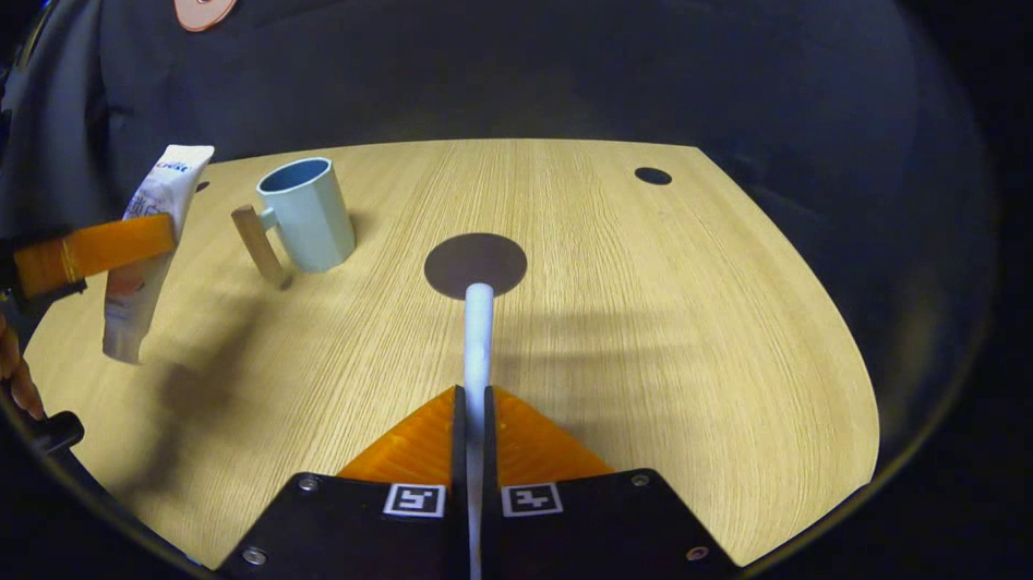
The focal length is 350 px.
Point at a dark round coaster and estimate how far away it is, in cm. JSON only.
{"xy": [476, 264], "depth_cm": 29.6}
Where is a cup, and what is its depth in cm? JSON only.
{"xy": [304, 215], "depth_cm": 26.9}
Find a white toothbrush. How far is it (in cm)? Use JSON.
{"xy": [479, 331], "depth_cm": 14.7}
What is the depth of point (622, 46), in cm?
36.6
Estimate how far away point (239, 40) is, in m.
0.421
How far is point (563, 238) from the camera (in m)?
0.316
